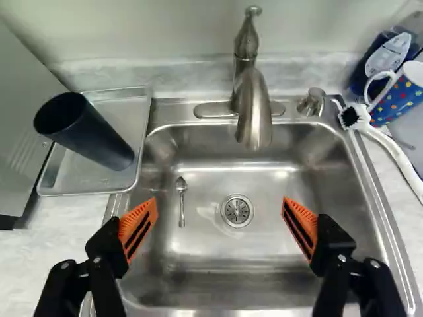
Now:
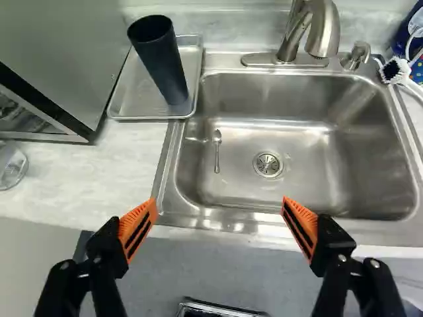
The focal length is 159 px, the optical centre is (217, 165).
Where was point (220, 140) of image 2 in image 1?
[184, 188]
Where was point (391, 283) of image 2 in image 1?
on the gripper
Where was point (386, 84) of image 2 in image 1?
[346, 131]
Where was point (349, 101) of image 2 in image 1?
[312, 145]
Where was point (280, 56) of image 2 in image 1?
[233, 107]
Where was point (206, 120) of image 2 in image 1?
[167, 168]
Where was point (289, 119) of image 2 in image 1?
[255, 161]
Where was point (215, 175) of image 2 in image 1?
[181, 230]
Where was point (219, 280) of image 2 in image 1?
out of view
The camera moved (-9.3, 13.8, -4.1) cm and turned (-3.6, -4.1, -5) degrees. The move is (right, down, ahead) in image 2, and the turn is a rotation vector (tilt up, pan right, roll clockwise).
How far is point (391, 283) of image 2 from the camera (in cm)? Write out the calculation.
Match in image 1: it moves with the camera, so can't triangulate
Estimated depth ≈ 8.7 cm
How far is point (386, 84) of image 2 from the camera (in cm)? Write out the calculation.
Match in image 1: (346, 131)
Lens distortion: too large to triangulate
Estimated depth ≈ 43.0 cm
